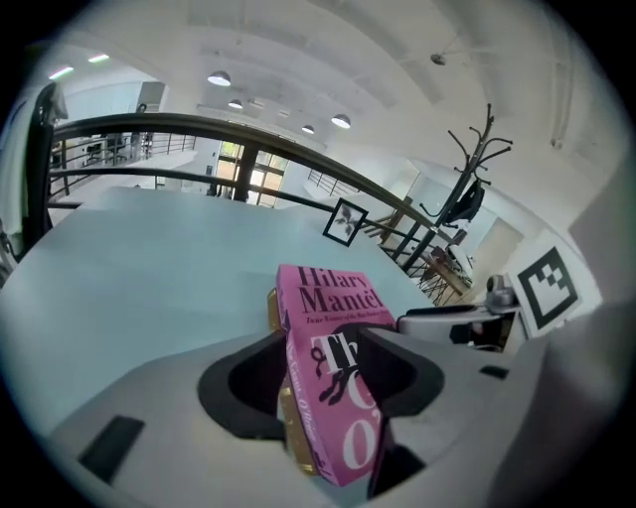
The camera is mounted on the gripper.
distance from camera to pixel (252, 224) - 43 cm
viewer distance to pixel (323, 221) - 68 cm
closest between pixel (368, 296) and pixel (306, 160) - pixel (368, 296)
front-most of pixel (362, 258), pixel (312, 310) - pixel (312, 310)
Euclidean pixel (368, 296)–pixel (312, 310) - 11 cm
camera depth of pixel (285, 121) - 452 cm
